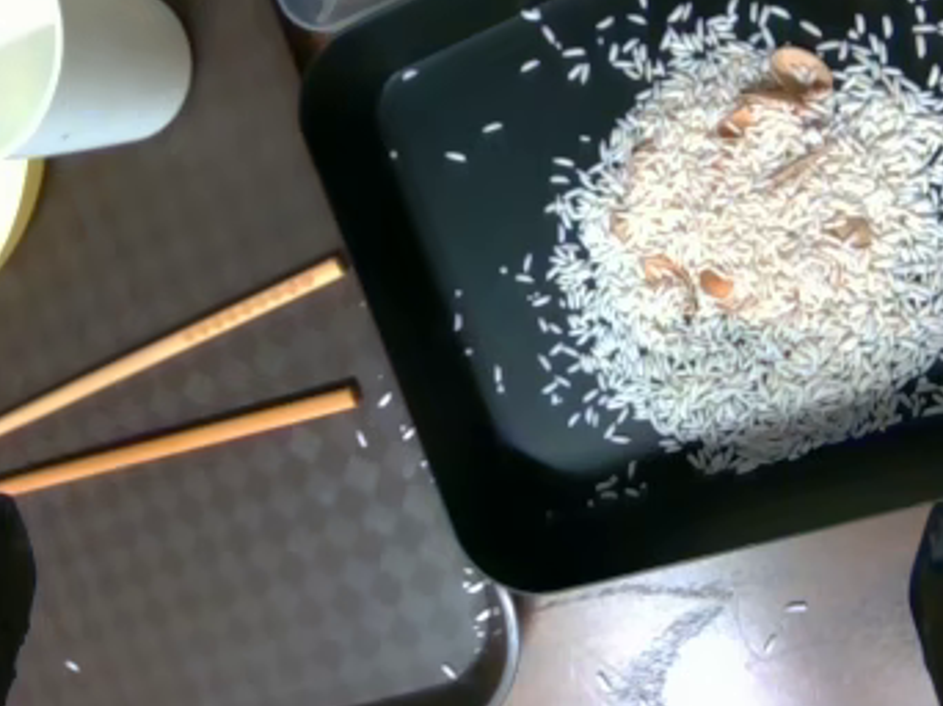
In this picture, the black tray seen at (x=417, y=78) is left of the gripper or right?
left

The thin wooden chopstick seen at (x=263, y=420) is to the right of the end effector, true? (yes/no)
No.

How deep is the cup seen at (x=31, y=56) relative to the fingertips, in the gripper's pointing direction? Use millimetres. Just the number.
223

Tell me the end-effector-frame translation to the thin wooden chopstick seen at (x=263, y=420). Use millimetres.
left: 77 / down: 131 / forward: 213

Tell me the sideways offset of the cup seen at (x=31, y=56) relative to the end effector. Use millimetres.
left: 144

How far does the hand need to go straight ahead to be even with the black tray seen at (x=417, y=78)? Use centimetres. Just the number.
23.7

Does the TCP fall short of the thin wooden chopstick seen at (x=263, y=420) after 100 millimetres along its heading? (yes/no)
Yes.

